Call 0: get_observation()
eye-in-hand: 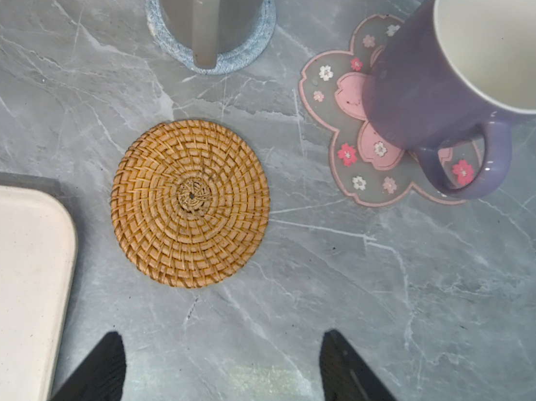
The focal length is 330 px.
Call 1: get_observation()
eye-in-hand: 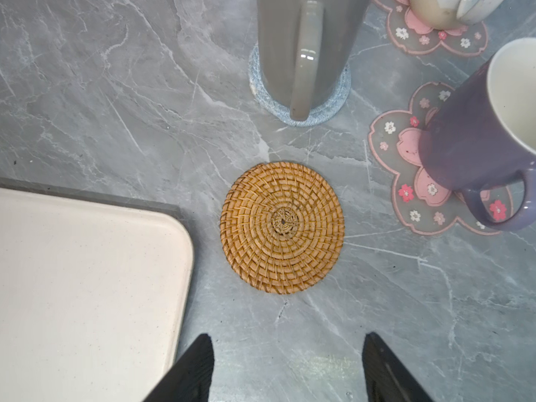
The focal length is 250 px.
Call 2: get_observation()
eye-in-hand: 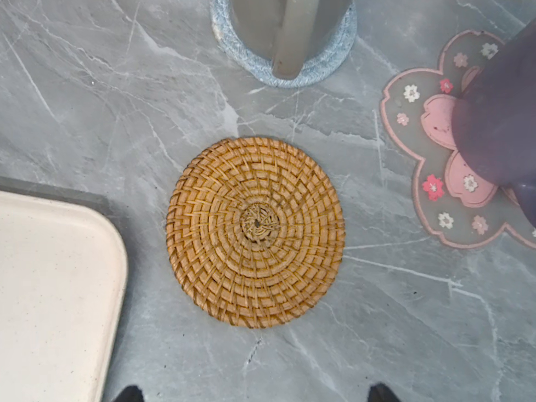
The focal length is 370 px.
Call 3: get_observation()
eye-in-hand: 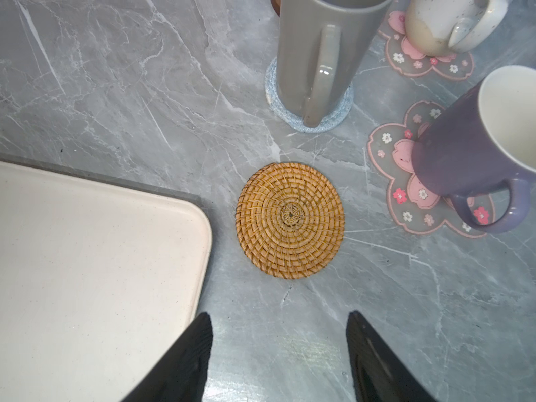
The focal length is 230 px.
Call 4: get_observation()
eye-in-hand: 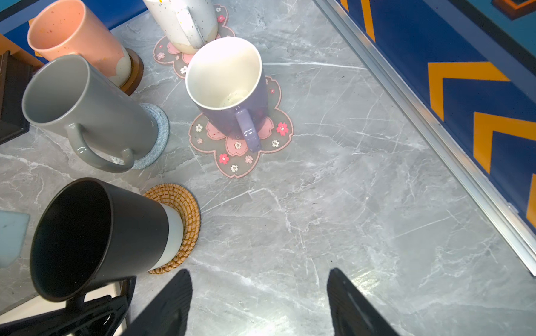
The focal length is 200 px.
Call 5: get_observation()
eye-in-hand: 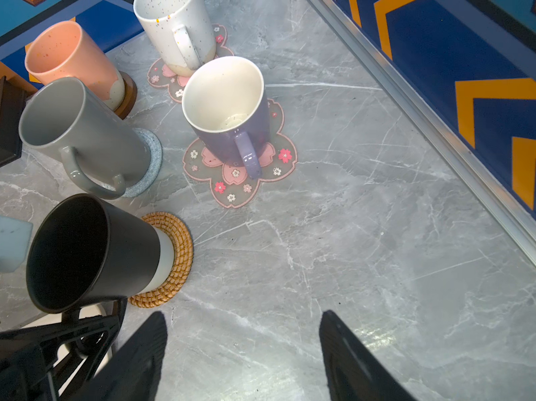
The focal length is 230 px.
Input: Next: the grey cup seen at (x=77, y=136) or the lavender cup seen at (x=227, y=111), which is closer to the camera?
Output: grey cup
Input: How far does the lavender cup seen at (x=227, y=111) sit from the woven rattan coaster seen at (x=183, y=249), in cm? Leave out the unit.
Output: 17.5
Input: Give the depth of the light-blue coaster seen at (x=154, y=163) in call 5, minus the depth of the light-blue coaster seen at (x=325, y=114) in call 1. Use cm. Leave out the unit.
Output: 6.5
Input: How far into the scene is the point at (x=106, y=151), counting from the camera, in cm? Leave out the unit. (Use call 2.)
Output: 22.3
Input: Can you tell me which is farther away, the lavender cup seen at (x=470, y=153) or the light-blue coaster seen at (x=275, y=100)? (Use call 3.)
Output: light-blue coaster
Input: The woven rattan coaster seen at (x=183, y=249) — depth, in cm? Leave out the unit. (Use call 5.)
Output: 26.6
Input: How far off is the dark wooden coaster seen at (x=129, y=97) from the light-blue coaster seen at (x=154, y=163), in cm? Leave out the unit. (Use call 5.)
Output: 13.4
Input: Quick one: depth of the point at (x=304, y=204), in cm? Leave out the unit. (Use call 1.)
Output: 22.0
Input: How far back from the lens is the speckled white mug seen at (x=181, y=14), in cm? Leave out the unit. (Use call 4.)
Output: 24.8
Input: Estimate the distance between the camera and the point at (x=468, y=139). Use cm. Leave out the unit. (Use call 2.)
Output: 24.1
